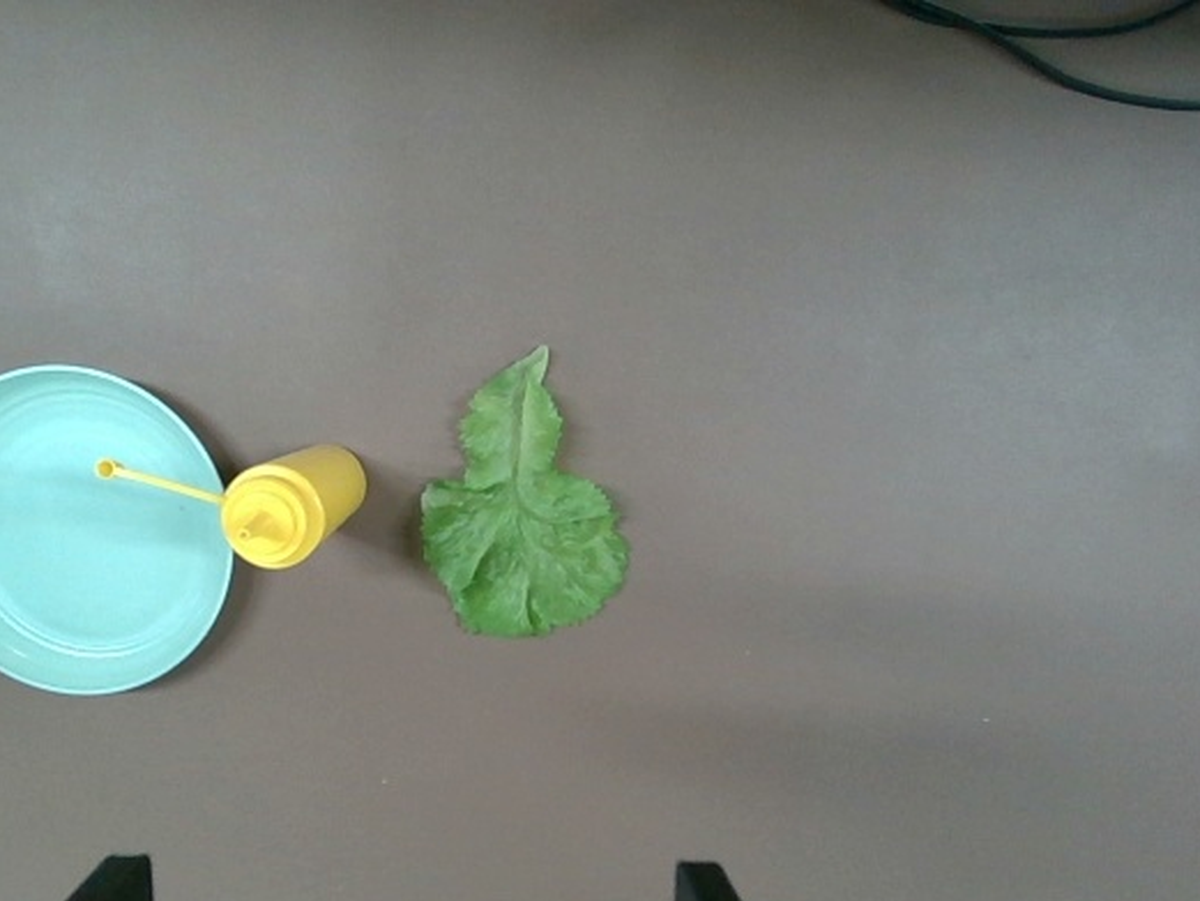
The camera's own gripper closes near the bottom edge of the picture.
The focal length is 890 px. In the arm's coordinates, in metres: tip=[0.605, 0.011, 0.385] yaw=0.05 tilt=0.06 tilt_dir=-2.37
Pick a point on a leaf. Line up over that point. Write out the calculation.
Leaf: pixel (523, 542)
Going straight down, the gripper lands at: (486, 557)
Error right in the picture ≈ 0.023 m
Error up in the picture ≈ 0.009 m
Picture right, in the arm's axes = (cos(yaw), sin(yaw)) = (cos(0.05), sin(0.05)) = (0.999, 0.050)
Picture up, in the arm's axes = (-sin(yaw), cos(yaw)) = (-0.050, 0.999)
Move = error right × picture right + error up × picture up = 0.023 × (0.999, 0.050) + 0.009 × (-0.050, 0.999) = (0.023, 0.010) m
New position = tip + move = (0.605, 0.011) + (0.023, 0.010) = (0.628, 0.021) m
Length of the move = √(0.023² + 0.010²) = 0.025 m
Lined up already (within 0.02 m)? 0.025 ≥ 0.02, so no
